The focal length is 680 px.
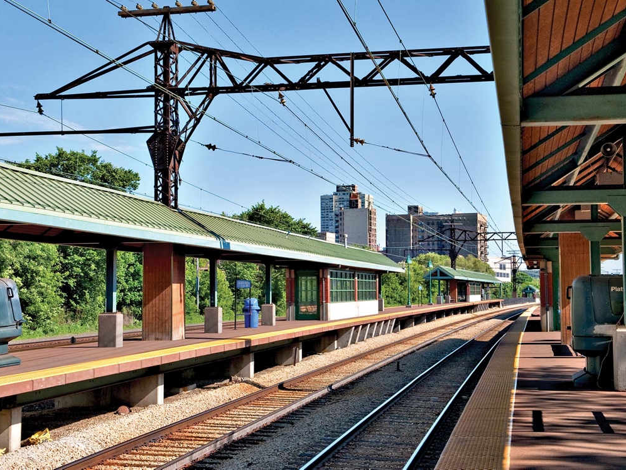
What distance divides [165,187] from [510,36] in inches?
638

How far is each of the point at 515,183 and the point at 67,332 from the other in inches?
1034

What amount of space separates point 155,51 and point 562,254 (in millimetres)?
14861

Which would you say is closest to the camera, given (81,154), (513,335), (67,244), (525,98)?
(525,98)

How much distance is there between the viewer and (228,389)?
51.9 feet

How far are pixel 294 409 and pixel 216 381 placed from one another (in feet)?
16.7

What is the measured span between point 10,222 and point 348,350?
1598cm

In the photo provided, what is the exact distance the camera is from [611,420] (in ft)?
30.0

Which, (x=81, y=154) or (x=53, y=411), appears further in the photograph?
(x=81, y=154)

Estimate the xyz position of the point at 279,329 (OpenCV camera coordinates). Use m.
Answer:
(-1.08, 3.01, 21.56)

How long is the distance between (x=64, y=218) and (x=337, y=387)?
291 inches

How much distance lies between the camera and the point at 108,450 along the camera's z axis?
9.31 meters

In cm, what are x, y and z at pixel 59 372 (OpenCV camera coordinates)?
(-393, 213, 1061)

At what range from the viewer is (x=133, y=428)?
37.3ft

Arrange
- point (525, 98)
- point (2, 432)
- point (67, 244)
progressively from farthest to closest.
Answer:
point (67, 244) > point (2, 432) > point (525, 98)

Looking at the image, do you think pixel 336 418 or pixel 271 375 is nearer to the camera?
pixel 336 418

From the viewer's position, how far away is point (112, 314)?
15.9 metres

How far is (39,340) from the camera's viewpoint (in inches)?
992

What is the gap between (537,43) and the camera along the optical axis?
21.9 feet

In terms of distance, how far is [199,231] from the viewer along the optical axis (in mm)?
17320

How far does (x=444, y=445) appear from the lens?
395 inches

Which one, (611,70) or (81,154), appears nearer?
(611,70)

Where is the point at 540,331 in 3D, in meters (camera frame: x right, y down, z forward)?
(10.99, 4.65, 32.22)
